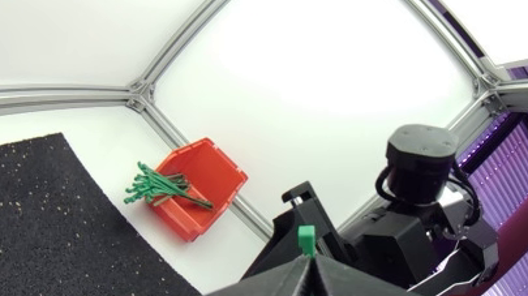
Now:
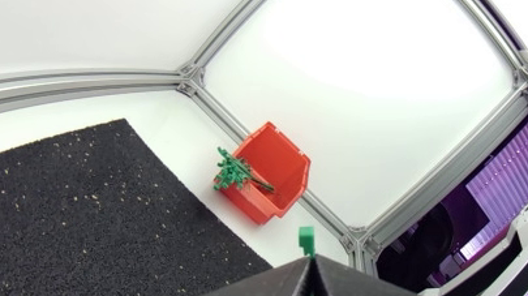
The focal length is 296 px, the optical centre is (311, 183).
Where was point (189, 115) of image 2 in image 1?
[137, 131]
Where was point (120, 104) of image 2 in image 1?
[65, 119]
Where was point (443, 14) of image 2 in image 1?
[395, 23]
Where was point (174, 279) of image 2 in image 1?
[77, 286]
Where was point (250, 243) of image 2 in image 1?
[169, 259]
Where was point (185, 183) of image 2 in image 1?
[110, 196]
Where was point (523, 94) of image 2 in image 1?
[484, 104]
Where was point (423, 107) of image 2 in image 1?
[371, 121]
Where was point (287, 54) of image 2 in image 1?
[232, 69]
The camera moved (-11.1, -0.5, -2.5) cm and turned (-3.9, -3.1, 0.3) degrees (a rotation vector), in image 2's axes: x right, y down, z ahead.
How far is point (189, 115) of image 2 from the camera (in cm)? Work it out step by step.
Same point in image 1: (137, 131)
Lens distortion: too large to triangulate
Estimated depth ≈ 69.2 cm
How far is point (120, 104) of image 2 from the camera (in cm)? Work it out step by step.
Same point in image 1: (65, 119)
Lens distortion: too large to triangulate
Estimated depth ≈ 47.8 cm
